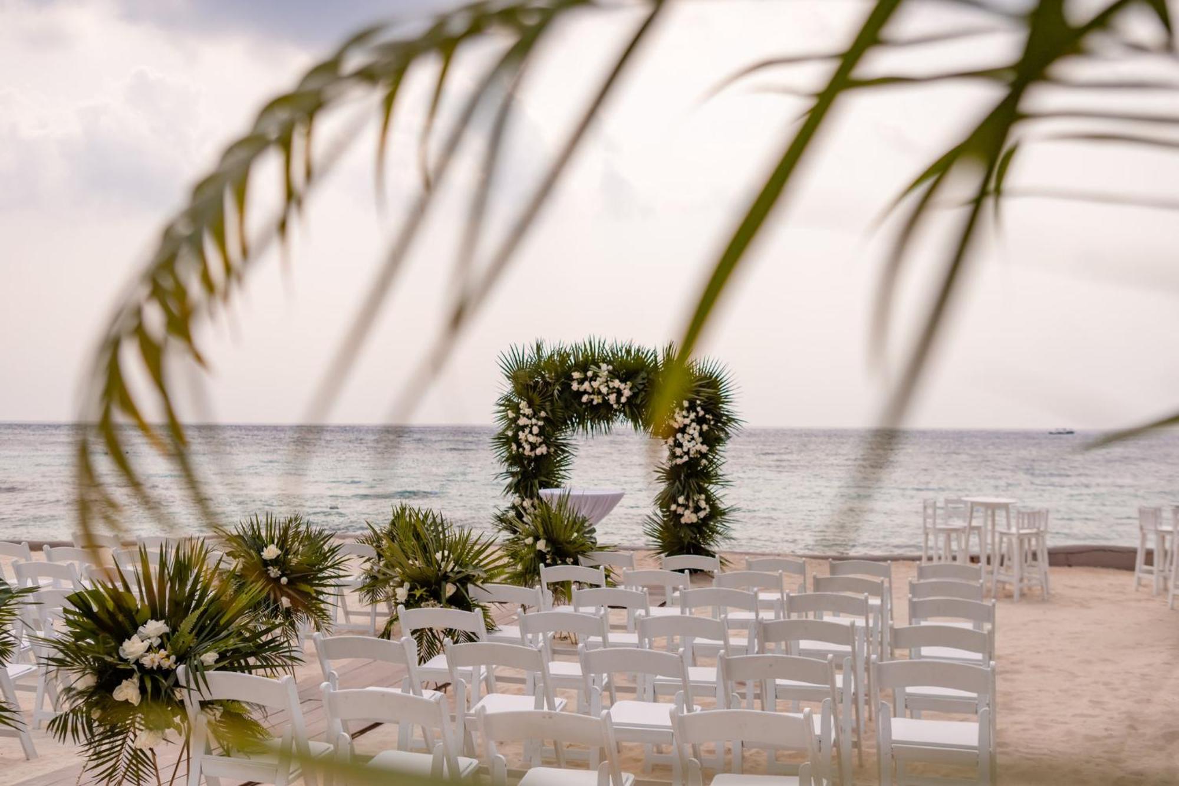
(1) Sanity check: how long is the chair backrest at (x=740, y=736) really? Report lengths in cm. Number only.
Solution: 44
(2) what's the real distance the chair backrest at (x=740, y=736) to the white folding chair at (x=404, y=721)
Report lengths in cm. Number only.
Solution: 113
